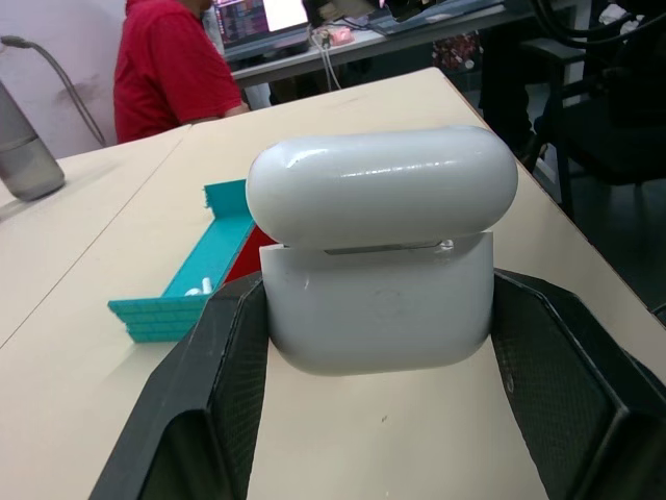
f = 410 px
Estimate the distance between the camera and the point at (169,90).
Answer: I'd estimate 0.943 meters.
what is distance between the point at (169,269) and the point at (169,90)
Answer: 0.745 meters or so.
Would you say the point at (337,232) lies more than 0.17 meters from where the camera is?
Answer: no
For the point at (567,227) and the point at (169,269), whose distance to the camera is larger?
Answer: Farther: the point at (169,269)
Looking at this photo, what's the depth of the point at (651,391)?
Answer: About 0.058 meters.
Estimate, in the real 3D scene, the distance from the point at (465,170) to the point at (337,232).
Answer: That's roughly 0.026 meters.
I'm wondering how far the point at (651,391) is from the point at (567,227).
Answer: Best guess: 0.248 meters.
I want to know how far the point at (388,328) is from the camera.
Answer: Somewhere near 0.086 meters.
